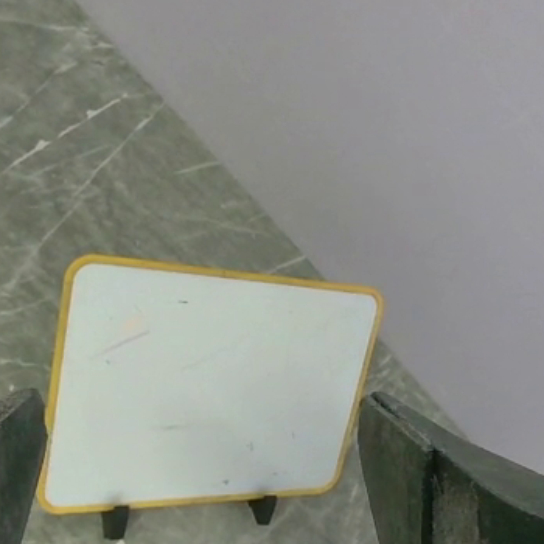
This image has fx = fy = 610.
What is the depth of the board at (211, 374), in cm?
54.4
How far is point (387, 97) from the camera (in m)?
0.544
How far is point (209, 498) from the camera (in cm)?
55.1
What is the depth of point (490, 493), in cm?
8.2
